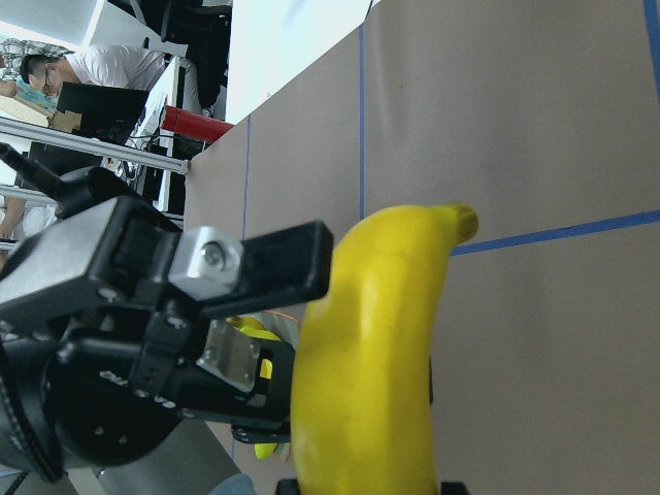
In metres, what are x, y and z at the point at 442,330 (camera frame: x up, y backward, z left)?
(-0.100, -0.562, -0.133)

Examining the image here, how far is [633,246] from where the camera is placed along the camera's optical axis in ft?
1.332

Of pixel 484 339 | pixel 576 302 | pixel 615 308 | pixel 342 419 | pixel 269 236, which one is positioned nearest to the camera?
pixel 342 419

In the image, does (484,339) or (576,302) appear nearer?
(576,302)

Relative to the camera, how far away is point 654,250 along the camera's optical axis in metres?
0.393

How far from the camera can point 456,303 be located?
552mm

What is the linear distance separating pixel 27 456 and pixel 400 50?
652 millimetres

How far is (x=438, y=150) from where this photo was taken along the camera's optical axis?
60.3cm

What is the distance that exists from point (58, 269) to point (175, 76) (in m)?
2.127

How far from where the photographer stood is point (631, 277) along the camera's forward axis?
1.327 ft

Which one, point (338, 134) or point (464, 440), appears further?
point (338, 134)

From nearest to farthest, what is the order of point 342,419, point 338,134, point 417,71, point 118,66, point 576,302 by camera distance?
1. point 342,419
2. point 576,302
3. point 417,71
4. point 338,134
5. point 118,66

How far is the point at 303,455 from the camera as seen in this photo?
13.1 cm

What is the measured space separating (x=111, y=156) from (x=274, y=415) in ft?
3.998

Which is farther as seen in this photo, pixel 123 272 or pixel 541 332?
pixel 541 332

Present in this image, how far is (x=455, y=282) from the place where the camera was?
1.829ft

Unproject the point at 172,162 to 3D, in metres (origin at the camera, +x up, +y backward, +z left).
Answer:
(0.240, -1.366, 0.453)

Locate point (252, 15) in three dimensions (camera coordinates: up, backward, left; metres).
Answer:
(0.686, -1.417, 0.233)

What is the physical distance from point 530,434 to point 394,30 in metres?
0.564

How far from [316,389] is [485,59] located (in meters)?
0.531

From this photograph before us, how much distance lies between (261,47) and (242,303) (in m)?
1.329

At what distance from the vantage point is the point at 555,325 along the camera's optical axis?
453 millimetres

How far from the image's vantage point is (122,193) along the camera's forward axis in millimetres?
254
